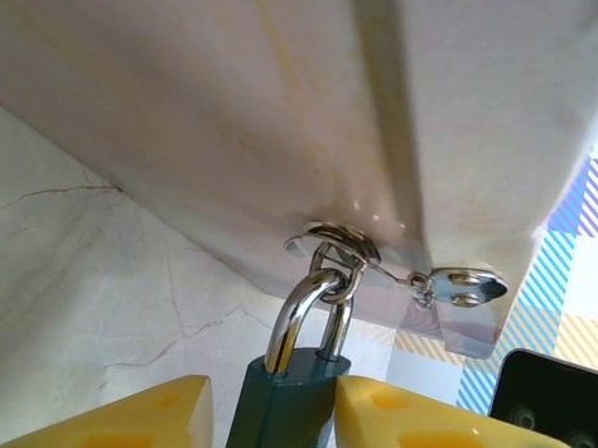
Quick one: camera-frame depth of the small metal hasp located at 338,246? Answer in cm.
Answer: Around 9.4 cm.
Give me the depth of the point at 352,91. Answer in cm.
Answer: That's 5.5 cm.
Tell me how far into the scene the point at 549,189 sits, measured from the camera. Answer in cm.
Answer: Depth: 6.3 cm.
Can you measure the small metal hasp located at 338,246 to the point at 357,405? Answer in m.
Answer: Roughly 0.029 m.
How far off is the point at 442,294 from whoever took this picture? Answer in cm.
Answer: Roughly 10.2 cm from the viewpoint.
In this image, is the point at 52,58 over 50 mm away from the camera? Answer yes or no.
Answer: yes
